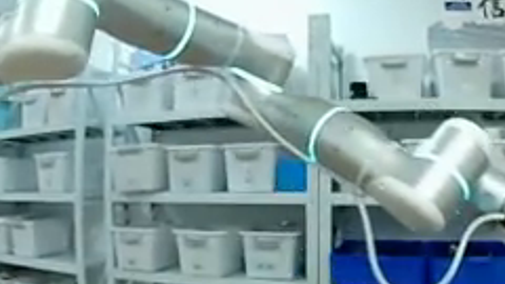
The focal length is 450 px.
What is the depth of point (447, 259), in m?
1.83
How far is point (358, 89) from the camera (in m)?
2.19
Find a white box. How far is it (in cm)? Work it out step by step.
Position in the image: (207, 251)
Edge pixels: (177, 253), (240, 253)
Size in pixels = 240 - 177 = 63 px
True size ~ 32.4 cm
Depth = focal length * true size / size in pixels = 450 * 32.4 / 63 = 231.4 cm
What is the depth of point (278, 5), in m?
2.56
